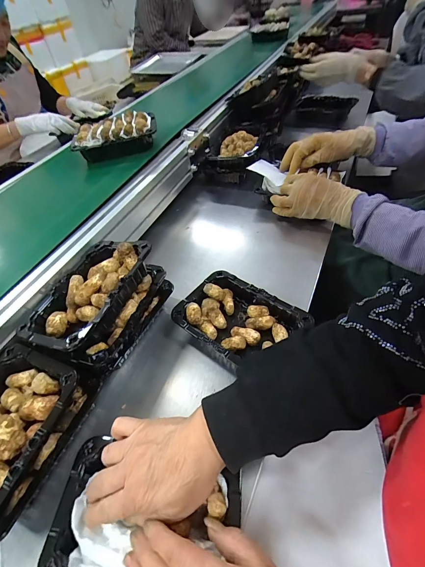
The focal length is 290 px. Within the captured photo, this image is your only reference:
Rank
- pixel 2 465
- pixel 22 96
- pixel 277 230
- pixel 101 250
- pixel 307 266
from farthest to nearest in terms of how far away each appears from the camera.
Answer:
pixel 22 96
pixel 277 230
pixel 307 266
pixel 101 250
pixel 2 465

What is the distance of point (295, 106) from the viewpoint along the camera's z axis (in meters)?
1.048

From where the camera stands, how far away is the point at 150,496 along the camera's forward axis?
0.263 metres

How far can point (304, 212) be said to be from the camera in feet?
1.919

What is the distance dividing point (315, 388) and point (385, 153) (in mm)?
595

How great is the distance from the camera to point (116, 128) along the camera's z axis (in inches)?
24.03

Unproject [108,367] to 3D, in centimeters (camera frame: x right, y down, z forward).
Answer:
(-14.2, 11.5, 39.4)

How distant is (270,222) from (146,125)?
0.333 meters

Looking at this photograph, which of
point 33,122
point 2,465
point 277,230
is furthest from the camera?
point 33,122

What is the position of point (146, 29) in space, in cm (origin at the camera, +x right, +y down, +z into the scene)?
(-37.3, -143.2, 162.5)

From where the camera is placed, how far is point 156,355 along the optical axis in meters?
0.452

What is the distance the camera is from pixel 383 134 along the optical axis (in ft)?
2.018

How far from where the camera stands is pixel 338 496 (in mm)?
318

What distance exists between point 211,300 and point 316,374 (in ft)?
0.749

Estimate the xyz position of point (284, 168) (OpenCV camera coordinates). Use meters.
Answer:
(0.178, -0.283, 0.708)

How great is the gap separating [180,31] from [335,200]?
1.749m

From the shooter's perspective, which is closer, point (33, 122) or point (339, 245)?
point (339, 245)

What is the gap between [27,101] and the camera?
116.4 cm

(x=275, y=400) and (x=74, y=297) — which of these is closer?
(x=275, y=400)

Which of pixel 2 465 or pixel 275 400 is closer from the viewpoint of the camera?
pixel 275 400

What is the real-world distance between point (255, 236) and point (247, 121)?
17.83 inches

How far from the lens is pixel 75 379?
0.342 meters

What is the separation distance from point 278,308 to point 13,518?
39.9 cm
